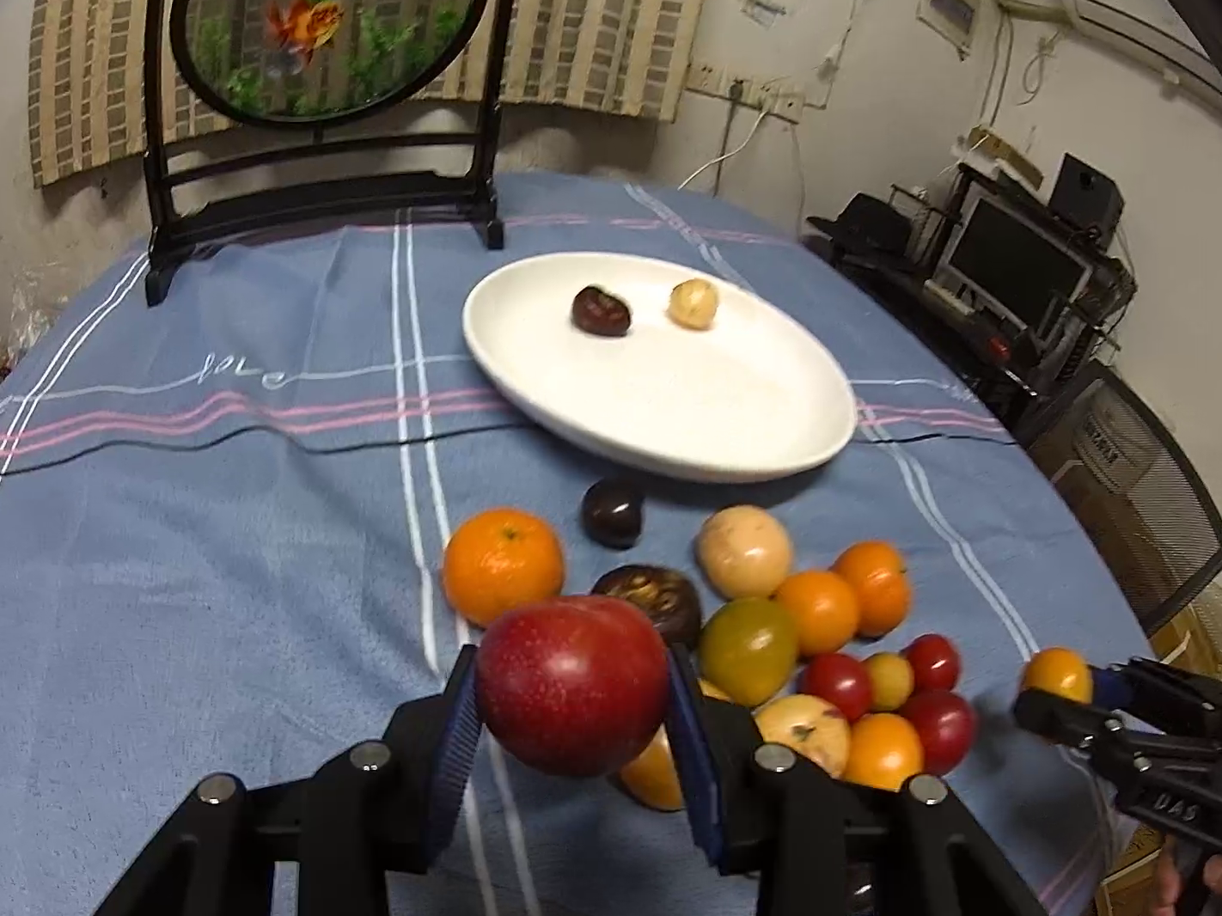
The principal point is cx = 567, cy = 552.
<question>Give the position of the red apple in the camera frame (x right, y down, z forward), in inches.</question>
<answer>(0.0, 1.2, 3.8)</answer>
